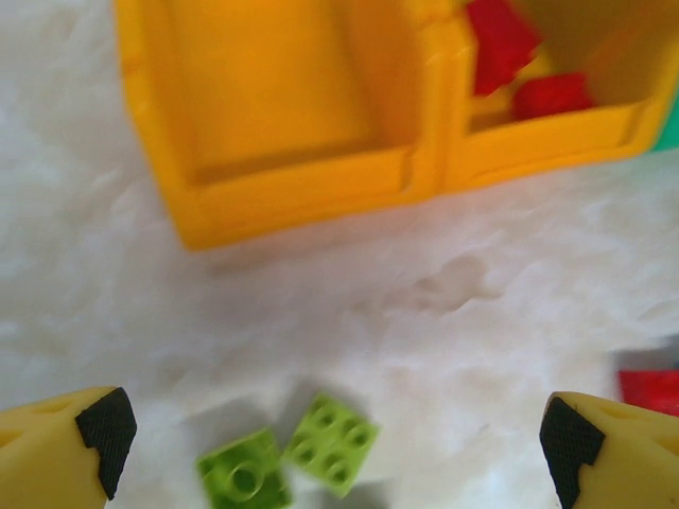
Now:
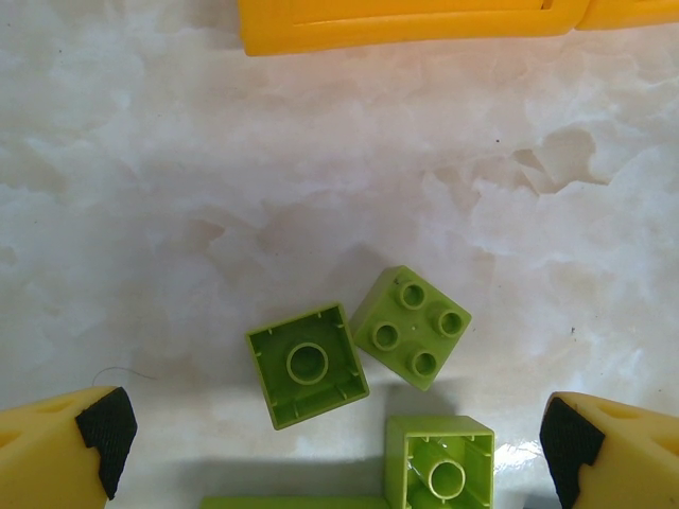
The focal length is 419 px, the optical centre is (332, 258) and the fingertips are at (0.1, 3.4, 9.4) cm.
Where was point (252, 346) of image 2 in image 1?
[201, 470]
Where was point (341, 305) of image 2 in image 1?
[269, 431]
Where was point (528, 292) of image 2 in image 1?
[440, 397]
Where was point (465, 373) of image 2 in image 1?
[391, 475]
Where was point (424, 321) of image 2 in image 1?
[340, 436]
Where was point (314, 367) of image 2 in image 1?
[251, 485]
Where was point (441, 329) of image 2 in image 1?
[355, 441]
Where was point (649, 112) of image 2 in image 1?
[529, 234]
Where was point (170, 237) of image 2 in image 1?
[144, 381]
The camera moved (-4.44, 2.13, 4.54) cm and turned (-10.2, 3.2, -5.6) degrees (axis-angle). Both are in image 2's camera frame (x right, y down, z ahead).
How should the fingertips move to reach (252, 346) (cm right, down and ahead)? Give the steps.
Match in image 1: (201, 470)
Lens distortion: small
Corrected for the turn = (201, 470) rotated by (10.2, -3.2, 5.6) degrees = (169, 373)
Parallax in x = 169 − 252 = -83 px
Pixels from centre = 169 − 332 = -163 px
Depth = (focal length × move right − pixels from centre × move ahead) / parallax = (419 × (-4.44) − (-163) × 4.54) / (-83) = (-1860.36 − (-740.02)) / (-83) = -1120.34 / (-83) = 13.5 cm
Right of the camera = (x − centre x) × depth / focal length = (252 − 332) × 13.5 / 419 = -2.6 cm
Down from the camera = (y − centre y) × depth / focal length = (346 − 258) × 13.5 / 419 = 2.8 cm
From the fingertips = (right, down, depth) − fingertips = (-2.6, 2.8, 13.5) − (0.1, 3.4, 9.4) = (-2.7, -0.6, 4.1) cm
Between the fingers? no
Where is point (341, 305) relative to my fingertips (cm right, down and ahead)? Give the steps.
Match in image 1: (269, 431)
Lens distortion: small
Corrected for the turn = (269, 431) rotated by (10.2, -3.2, 5.6) degrees = (236, 343)
Parallax in x = 236 − 341 = -105 px
Pixels from centre = 236 − 332 = -96 px
Depth = (focal length × move right − pixels from centre × move ahead) / parallax = (419 × (-4.44) − (-96) × 4.54) / (-105) = (-1860.36 − (-435.84)) / (-105) = -1424.52 / (-105) = 13.6 cm
Right of the camera = (x − centre x) × depth / focal length = (341 − 332) × 13.6 / 419 = 0.3 cm
Down from the camera = (y − centre y) × depth / focal length = (305 − 258) × 13.6 / 419 = 1.5 cm
From the fingertips = (right, down, depth) − fingertips = (0.3, 1.5, 13.6) − (0.1, 3.4, 9.4) = (0.2, -1.9, 4.2) cm
Between the fingers? no
